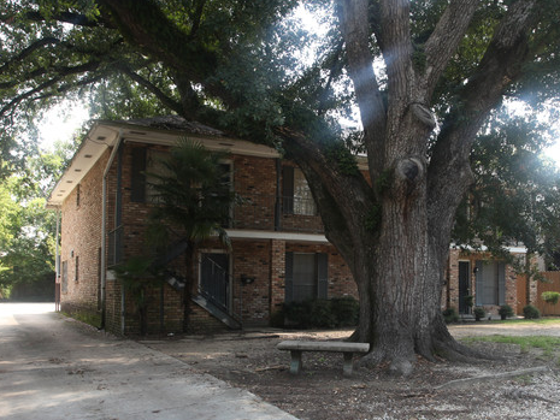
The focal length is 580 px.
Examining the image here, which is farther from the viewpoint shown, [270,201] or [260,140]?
[270,201]

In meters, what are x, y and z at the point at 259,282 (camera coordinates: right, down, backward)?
(-0.61, 2.15, -17.24)

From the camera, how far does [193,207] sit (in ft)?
43.9

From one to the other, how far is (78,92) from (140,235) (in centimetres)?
474

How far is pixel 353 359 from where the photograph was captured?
30.5 feet

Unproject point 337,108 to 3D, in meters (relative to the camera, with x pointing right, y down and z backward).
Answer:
(1.31, -2.28, -13.05)

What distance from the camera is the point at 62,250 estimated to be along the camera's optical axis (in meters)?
26.4

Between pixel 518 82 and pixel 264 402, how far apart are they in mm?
8455

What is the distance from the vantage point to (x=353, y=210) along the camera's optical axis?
9840 millimetres

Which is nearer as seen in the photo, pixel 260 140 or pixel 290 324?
pixel 260 140

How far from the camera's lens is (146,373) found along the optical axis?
870 cm

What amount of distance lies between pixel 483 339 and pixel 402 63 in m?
7.25

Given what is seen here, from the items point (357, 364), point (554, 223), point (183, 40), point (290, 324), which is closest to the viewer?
point (357, 364)

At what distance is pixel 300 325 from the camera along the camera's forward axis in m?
16.7

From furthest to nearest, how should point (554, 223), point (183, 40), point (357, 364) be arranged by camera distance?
1. point (554, 223)
2. point (183, 40)
3. point (357, 364)

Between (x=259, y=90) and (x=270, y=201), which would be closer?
(x=259, y=90)

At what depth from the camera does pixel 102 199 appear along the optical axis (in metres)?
16.5

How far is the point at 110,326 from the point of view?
1551cm

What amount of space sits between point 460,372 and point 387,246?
2.17 meters

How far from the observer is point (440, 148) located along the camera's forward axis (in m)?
10.2

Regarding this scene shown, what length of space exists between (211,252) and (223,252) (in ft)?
1.25

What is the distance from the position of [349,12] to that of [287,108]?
1.95 meters

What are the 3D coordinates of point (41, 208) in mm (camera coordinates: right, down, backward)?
(-18811, -87, -46327)
